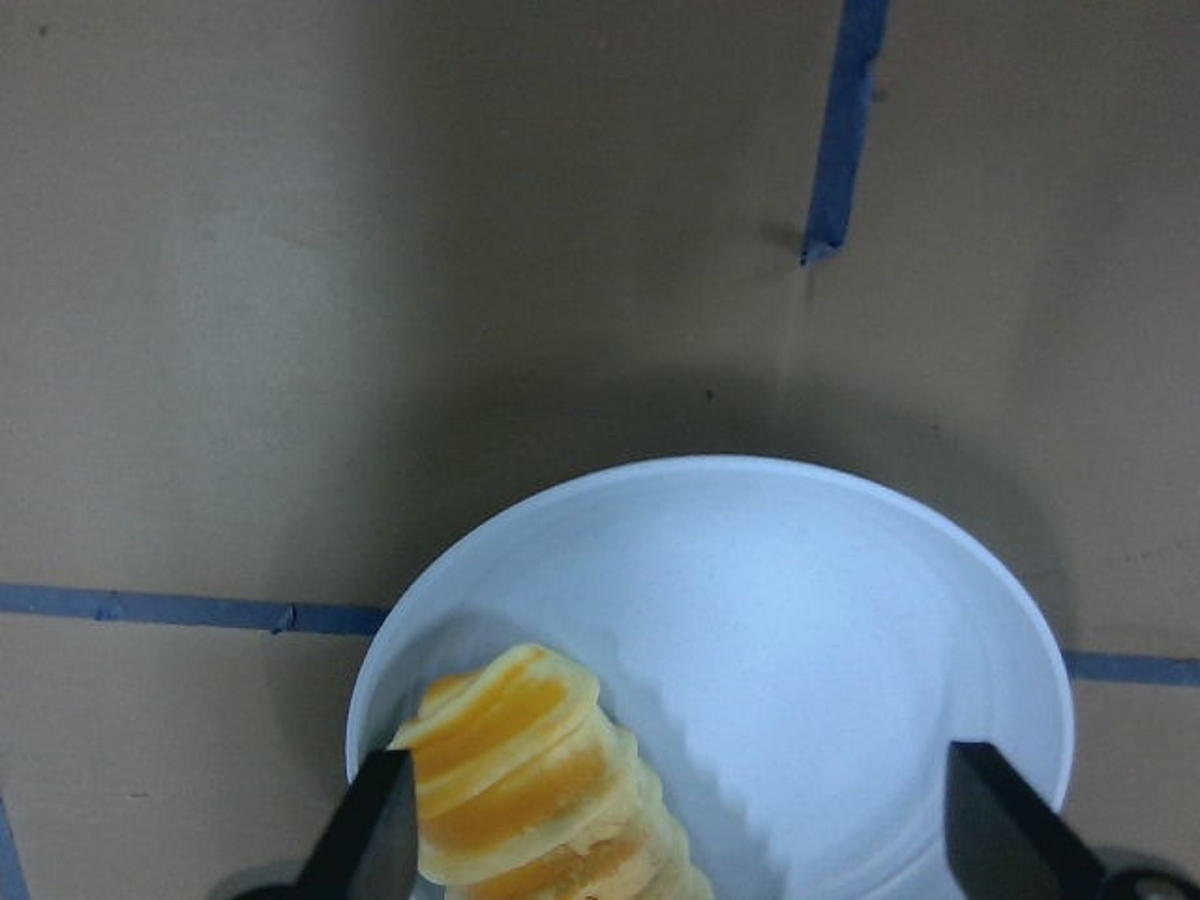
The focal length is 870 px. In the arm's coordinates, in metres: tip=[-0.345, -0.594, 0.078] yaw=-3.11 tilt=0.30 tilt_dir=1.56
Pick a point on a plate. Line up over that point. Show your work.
Plate: pixel (794, 632)
Where the gripper would land: (654, 545)
Offset right in the image ~ 0.040 m
Offset up in the image ~ -0.029 m
Image right, in the arm's axes = (cos(yaw), sin(yaw)) = (cos(-3.11), sin(-3.11)) = (-1.000, -0.032)
Image up, in the arm's axes = (-sin(yaw), cos(yaw)) = (0.032, -1.000)
Move = offset right * image right + offset up * image up = 0.040 * (-1.000, -0.032) + (-0.029) * (0.032, -1.000) = (-0.041, 0.028) m
Goal = tip + move = (-0.345, -0.594) + (-0.041, 0.028) = (-0.386, -0.566) m
Distance to move = sqrt((-0.041)**2 + 0.028**2) = 0.050 m
Lined up before moving (within 0.02 m)? 0.050 >= 0.02, so no
